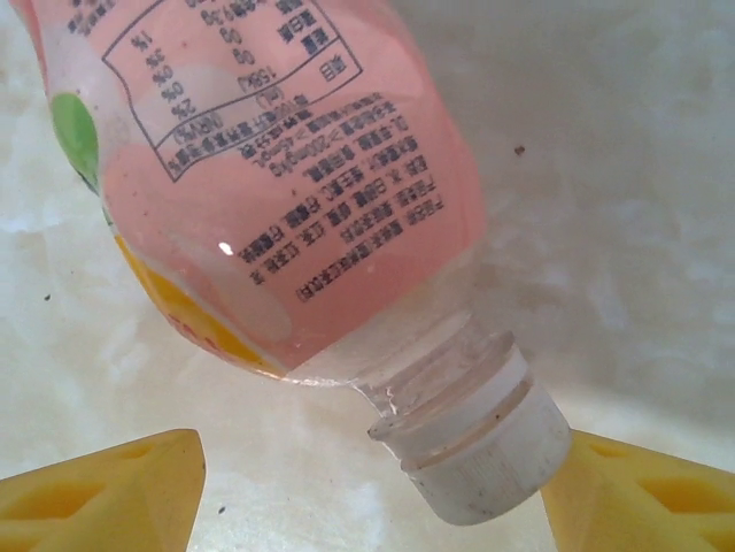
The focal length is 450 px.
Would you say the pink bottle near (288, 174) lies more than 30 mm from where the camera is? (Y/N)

Y

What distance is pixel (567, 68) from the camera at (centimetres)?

11.5 cm, roughly.

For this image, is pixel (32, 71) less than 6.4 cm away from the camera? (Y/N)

N

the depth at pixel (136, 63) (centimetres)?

It's 6.2 cm away.

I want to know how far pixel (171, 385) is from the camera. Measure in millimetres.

The depth is 130 mm.

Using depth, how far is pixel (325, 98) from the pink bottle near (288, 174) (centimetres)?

roughly 1.3 cm

